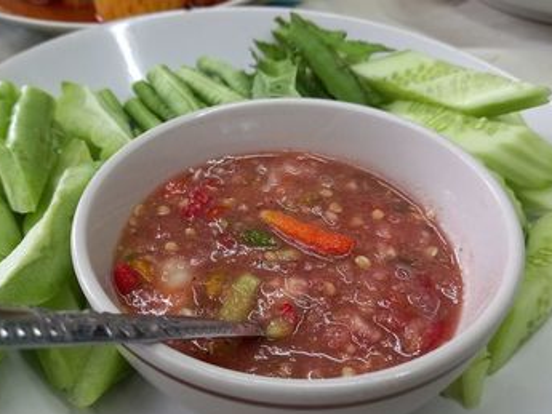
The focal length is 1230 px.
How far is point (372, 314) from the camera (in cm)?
33.7
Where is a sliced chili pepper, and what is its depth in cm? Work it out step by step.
Position in the image: (308, 234)
Edge pixels: (260, 214), (351, 250)
Size in pixels = sqrt((351 - 260)^2 + (250 - 214)^2) = 98 px
Actual size ≈ 2.8 cm
Distance from the camera = focal length * actual size / size in pixels = 1230 * 2.8 / 98 = 35.1 cm
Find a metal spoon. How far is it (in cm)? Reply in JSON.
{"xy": [23, 326], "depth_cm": 27.1}
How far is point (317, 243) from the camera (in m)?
0.356
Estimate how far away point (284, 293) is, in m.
0.341
